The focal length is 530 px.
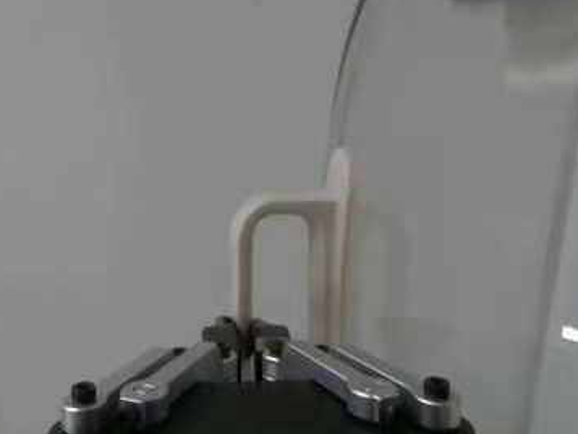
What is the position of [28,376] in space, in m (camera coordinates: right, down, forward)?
(-0.289, 0.177, 0.557)

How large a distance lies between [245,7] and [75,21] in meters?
0.169

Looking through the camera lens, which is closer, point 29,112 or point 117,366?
point 29,112

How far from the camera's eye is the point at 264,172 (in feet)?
1.779

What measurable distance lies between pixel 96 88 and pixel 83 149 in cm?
6.4

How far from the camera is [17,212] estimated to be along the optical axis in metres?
0.525

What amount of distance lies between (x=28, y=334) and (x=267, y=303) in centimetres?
26.4

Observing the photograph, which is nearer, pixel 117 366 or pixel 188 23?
pixel 188 23

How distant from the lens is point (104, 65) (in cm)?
50.8

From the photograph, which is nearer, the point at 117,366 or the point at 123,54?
the point at 123,54

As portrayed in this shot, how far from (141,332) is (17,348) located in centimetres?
14.1

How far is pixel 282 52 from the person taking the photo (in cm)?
52.3

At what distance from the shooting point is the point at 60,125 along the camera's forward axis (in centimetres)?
51.4

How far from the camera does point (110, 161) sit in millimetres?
525

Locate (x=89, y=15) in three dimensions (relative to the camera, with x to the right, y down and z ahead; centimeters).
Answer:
(-19.7, -19.9, 49.8)

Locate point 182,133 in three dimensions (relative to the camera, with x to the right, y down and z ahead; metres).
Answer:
(-0.109, -0.084, 0.527)

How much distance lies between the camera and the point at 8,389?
557mm

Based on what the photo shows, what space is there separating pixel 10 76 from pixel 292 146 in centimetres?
29.4

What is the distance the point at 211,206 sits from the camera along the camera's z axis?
0.543 metres

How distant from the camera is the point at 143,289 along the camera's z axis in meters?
0.552

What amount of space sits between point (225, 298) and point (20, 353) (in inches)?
9.30
